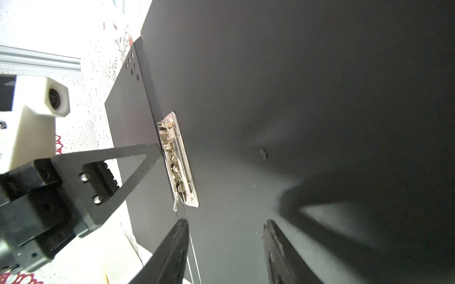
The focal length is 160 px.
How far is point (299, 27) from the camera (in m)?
0.079
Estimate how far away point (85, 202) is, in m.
0.132
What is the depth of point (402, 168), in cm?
6.5
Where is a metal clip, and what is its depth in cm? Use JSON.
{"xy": [177, 165], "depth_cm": 17.5}
